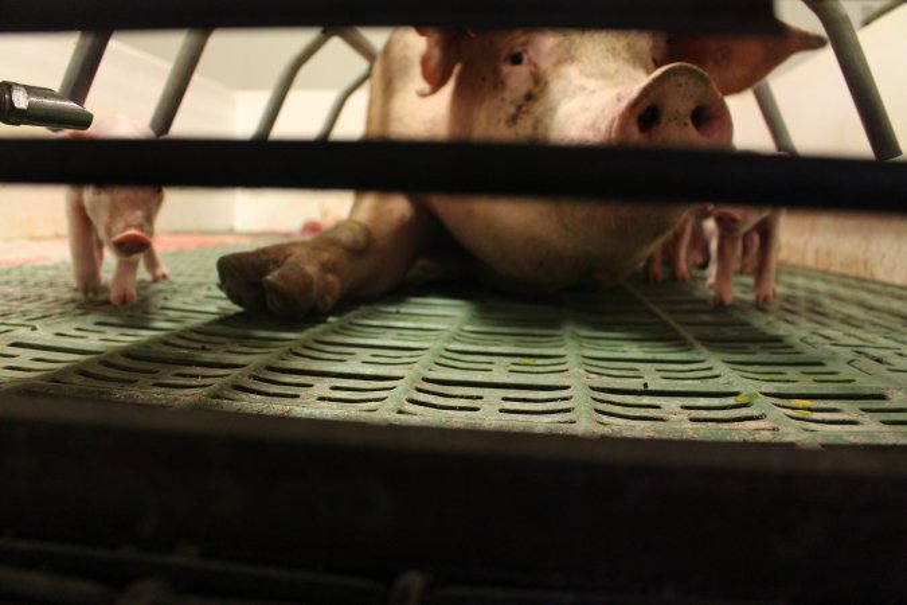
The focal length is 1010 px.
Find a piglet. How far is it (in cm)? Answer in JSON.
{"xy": [113, 222], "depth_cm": 115.9}
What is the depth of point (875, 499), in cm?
67.4
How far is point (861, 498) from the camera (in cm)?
67.3
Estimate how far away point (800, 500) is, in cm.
67.0
